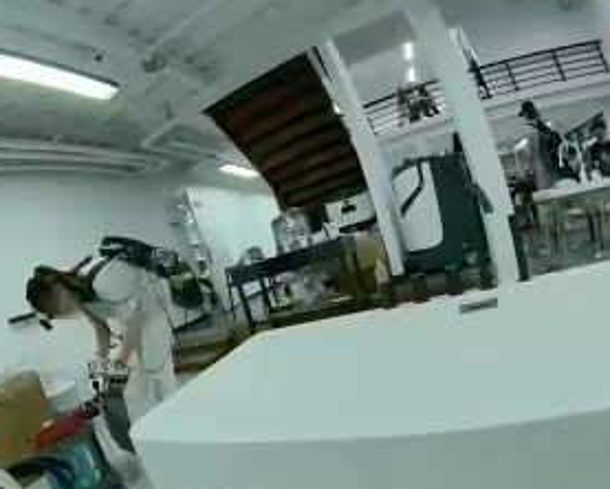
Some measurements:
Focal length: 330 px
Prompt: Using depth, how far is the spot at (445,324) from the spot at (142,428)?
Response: Around 73.1 centimetres

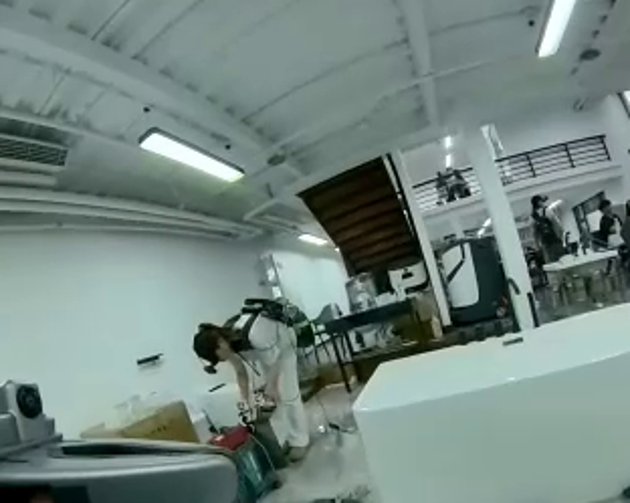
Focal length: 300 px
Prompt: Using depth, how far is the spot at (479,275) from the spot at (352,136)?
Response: Around 230.4 centimetres

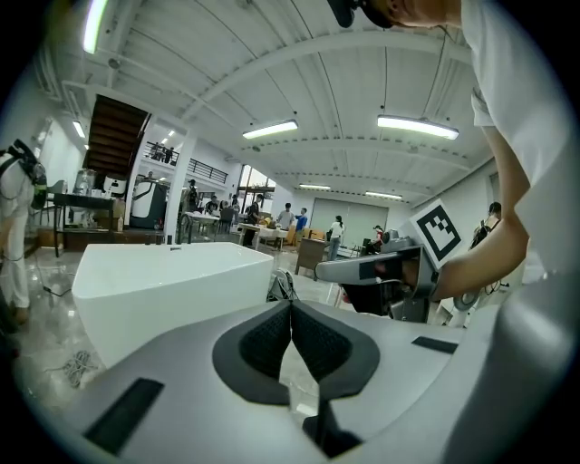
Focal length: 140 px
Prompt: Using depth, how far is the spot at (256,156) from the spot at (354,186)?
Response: Around 335.2 centimetres

